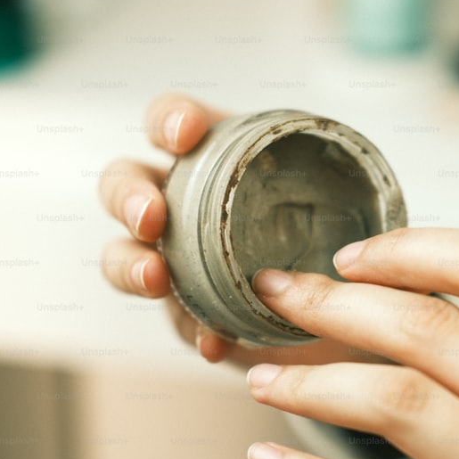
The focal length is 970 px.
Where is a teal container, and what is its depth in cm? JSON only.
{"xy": [389, 4], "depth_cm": 53.2}
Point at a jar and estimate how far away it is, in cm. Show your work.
Location: (269, 215)
Opposite edges: (175, 295), (362, 136)
Size in the image = √((362 - 175)² + (295 - 136)²) = 245 px
Physical size ≈ 6.8 cm
Distance from the camera = focal length · physical size / size in the image = 970 · 6.8 / 245 = 26.9 cm
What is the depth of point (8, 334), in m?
0.421
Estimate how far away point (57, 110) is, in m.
0.481
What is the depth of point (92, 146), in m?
0.465
